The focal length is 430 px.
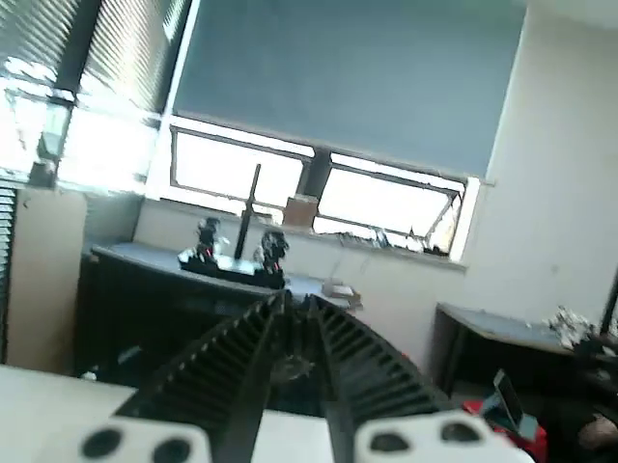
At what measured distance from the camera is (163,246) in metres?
2.127

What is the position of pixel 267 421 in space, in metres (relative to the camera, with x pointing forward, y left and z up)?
(0.600, 0.069, -0.260)

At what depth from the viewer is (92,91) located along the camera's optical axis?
1437 millimetres

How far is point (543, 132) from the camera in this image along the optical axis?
7.167 feet

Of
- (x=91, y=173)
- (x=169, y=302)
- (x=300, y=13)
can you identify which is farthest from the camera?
(x=300, y=13)

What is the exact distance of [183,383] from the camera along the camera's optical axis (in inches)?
3.66

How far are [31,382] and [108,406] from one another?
0.110 m

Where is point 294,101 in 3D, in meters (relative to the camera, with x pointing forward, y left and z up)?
(2.118, 0.119, 0.633)

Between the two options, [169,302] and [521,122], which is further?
[521,122]

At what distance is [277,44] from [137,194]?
0.975 metres

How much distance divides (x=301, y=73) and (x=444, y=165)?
83.1 cm

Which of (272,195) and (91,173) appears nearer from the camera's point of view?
(91,173)

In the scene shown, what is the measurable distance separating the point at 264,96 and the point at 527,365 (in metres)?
1.773

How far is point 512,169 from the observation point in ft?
7.177

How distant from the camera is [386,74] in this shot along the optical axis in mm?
2127

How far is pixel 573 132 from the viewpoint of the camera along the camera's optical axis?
2.190 m

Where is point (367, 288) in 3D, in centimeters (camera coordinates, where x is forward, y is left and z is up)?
(215.8, -24.3, -28.4)

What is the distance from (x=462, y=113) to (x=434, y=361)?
124.0cm

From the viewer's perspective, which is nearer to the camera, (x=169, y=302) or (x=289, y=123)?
(x=169, y=302)

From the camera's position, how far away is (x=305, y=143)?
2.124 meters

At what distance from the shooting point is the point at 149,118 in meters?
1.931

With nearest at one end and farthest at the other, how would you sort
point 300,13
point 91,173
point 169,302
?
point 169,302 < point 91,173 < point 300,13

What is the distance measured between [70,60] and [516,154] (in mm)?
1944
